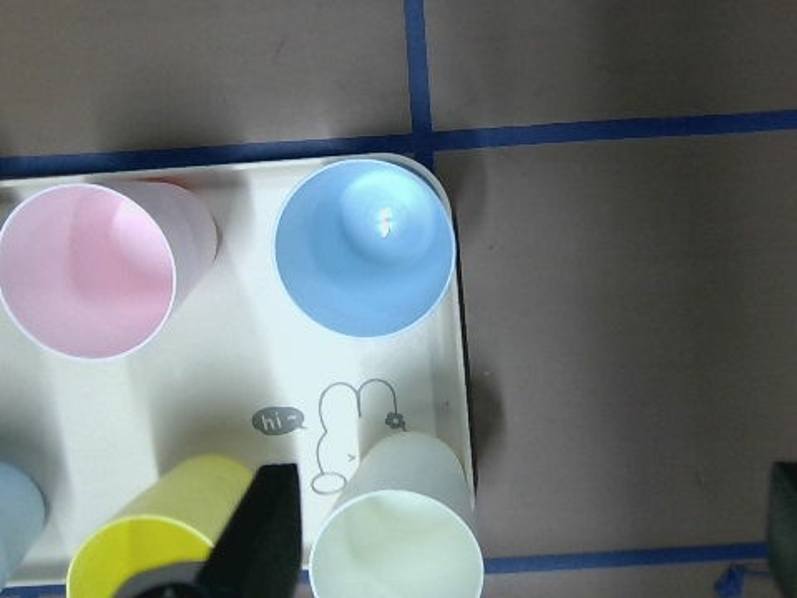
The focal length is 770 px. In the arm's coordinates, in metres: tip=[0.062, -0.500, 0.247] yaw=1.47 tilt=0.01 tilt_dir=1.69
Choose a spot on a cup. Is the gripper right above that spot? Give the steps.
Cup: at (97, 261)
Where the gripper would land: (503, 259)
Gap right in the image ≈ -0.200 m
Gap up in the image ≈ 0.008 m
Image right, in the arm's axes = (cos(yaw), sin(yaw)) = (cos(1.47), sin(1.47)) = (0.101, 0.995)
Image up, in the arm's axes = (-sin(yaw), cos(yaw)) = (-0.995, 0.101)
Move = gap right × image right + gap up × image up = -0.200 × (0.101, 0.995) + 0.008 × (-0.995, 0.101) = (-0.028, -0.198) m
Goal = tip + move = (0.062, -0.500) + (-0.028, -0.198) = (0.034, -0.698) m
Length of the move = √((-0.028)² + (-0.198)²) = 0.200 m
Lined up (within 0.02 m)? 0.200 ≥ 0.02, so no
